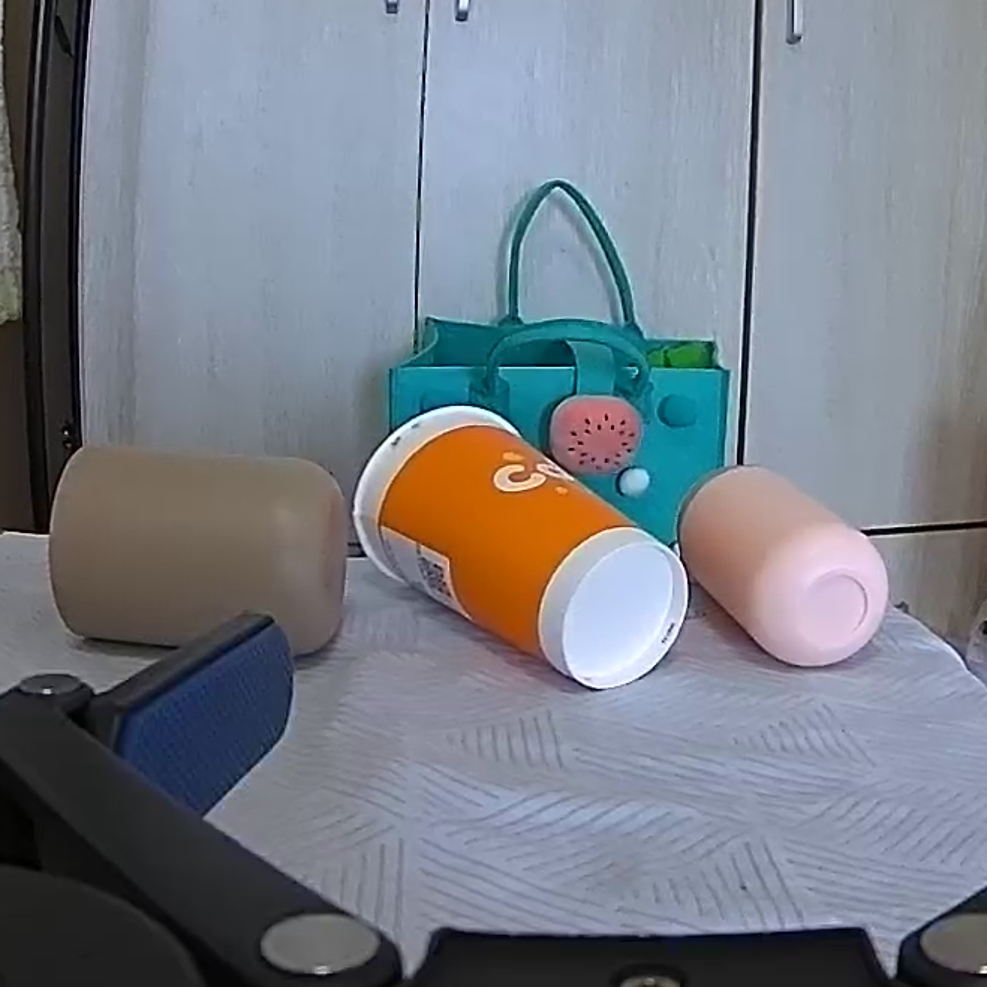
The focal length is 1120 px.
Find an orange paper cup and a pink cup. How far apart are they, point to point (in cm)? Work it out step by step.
Orange paper cup: at (462, 512), depth ≈ 42.8 cm
Pink cup: at (802, 580), depth ≈ 41.5 cm
Offset in the image plane ≈ 13.3 cm
Depth offset = 42.8 - 41.5 = 1.3 cm
Straight-line distance = √(offset in the image plane² + depth offset²) = √(13.3² + 1.3²) = 13.4 cm
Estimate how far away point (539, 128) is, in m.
1.121
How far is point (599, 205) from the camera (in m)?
1.147
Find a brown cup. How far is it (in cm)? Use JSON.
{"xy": [162, 545], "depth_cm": 37.0}
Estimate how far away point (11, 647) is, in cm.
36.8
